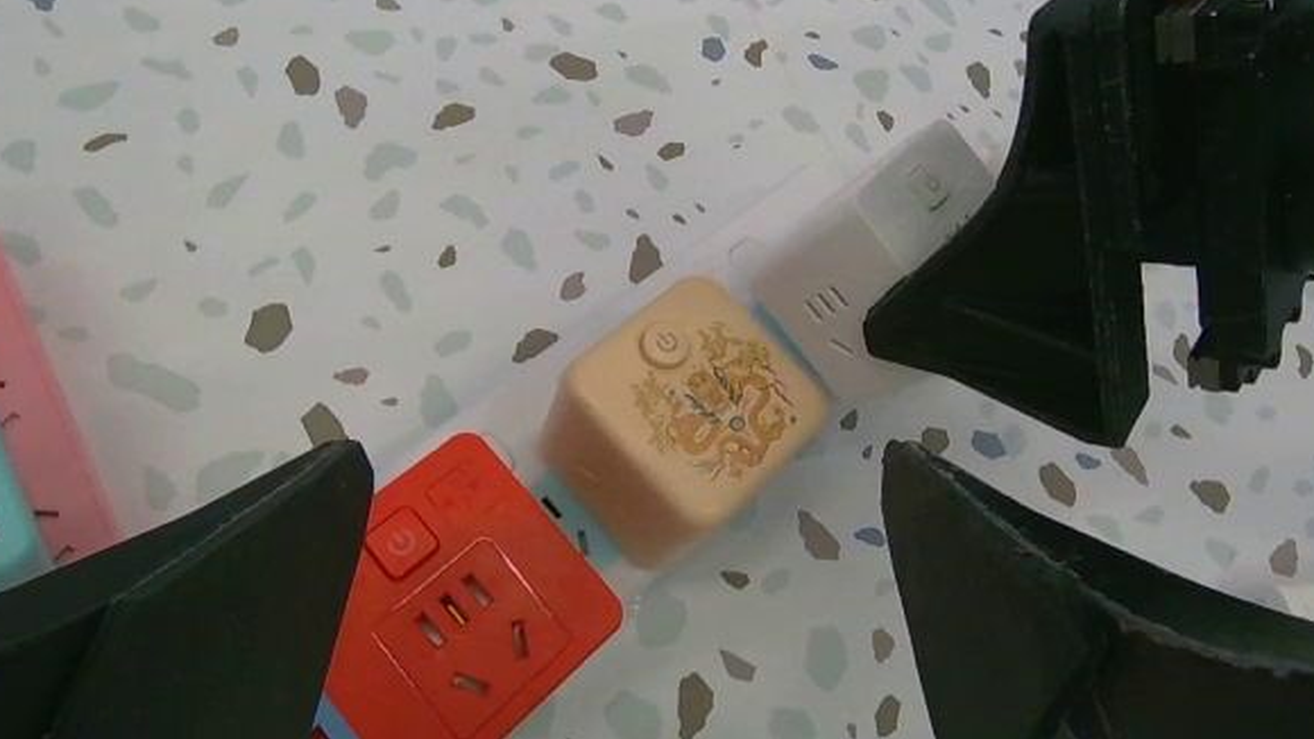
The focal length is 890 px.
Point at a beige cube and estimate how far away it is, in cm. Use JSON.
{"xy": [673, 418], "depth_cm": 22.7}
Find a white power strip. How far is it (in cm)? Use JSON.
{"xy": [886, 225], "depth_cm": 24.8}
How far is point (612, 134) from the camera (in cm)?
38.0
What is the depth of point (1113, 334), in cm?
18.6
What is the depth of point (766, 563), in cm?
30.9
